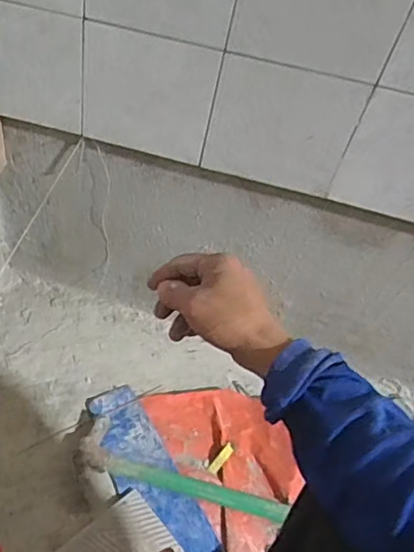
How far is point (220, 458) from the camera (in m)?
0.86
